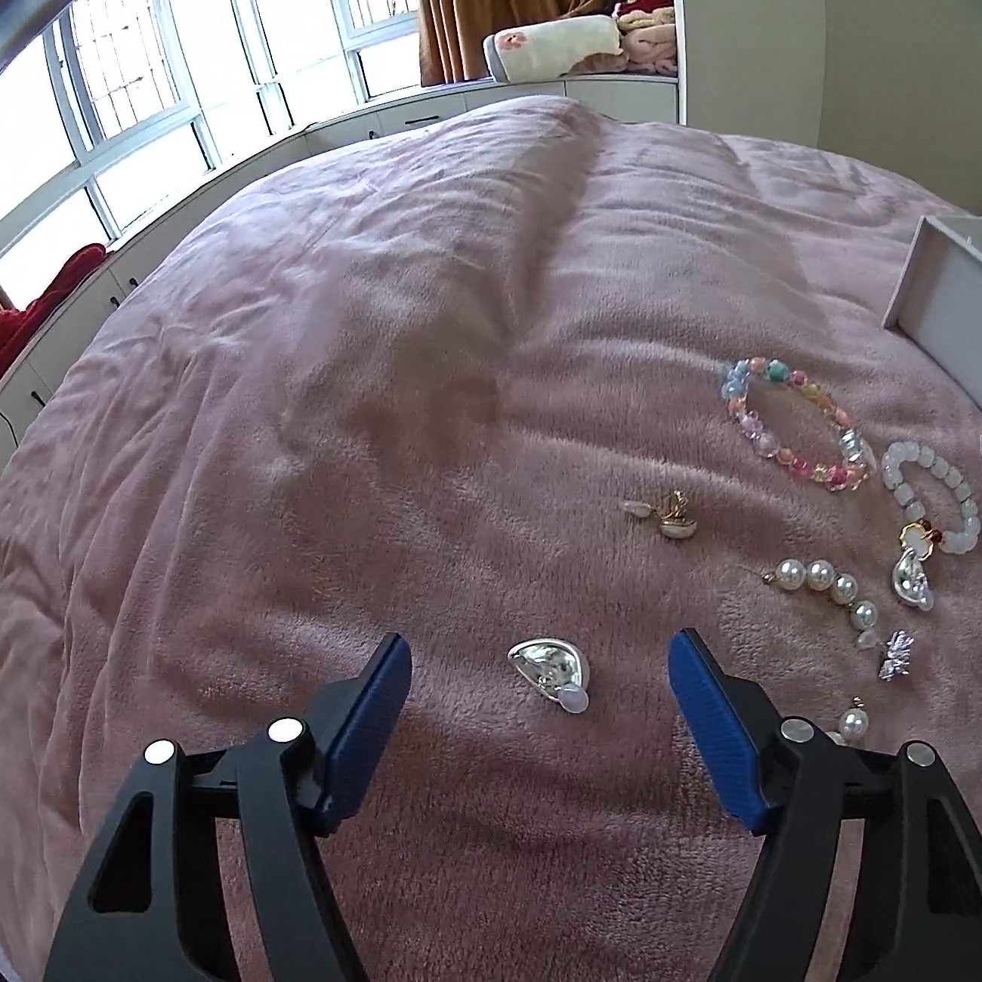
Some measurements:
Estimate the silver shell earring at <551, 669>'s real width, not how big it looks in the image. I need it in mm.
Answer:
Something like 18 mm.
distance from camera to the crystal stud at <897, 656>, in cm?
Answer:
About 13.6 cm from the camera.
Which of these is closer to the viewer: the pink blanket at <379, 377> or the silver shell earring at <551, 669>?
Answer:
The nearer one is the silver shell earring.
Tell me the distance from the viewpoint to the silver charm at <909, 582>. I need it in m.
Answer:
Estimated at 0.150 m.
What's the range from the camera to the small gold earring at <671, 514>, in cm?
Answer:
Depth: 16.6 cm.
